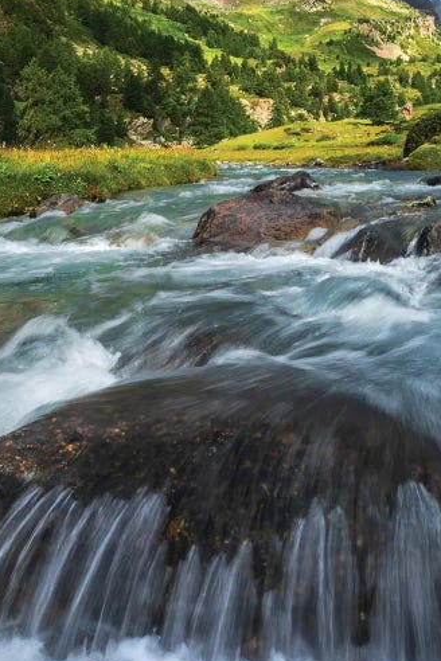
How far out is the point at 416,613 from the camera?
3464 millimetres

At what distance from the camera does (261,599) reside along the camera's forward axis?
356 centimetres

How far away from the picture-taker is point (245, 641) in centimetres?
349

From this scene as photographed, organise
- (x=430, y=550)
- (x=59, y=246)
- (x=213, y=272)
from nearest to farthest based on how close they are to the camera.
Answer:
(x=430, y=550), (x=213, y=272), (x=59, y=246)

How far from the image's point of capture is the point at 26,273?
46.3 feet

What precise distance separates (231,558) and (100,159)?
32575 millimetres

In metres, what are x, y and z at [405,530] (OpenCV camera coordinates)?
(1.20, 1.29, 3.68)

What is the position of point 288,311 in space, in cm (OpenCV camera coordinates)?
(117, -34, 957)

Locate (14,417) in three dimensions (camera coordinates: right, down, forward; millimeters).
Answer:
(-2384, 994, 6493)

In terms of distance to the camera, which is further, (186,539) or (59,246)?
(59,246)

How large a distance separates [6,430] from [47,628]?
2.95 meters

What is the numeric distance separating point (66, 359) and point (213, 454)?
4436mm

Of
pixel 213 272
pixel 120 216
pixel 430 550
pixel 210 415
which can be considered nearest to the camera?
pixel 430 550

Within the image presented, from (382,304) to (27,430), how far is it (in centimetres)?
675

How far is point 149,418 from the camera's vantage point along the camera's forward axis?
15.5 feet

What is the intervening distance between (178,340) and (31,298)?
14.0ft

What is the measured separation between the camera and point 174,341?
26.8 ft

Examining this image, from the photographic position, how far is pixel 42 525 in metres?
3.97

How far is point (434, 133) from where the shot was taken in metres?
40.5

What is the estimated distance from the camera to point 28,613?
12.3 ft

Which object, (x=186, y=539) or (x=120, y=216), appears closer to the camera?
(x=186, y=539)

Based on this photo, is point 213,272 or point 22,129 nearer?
point 213,272

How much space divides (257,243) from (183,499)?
1169 centimetres
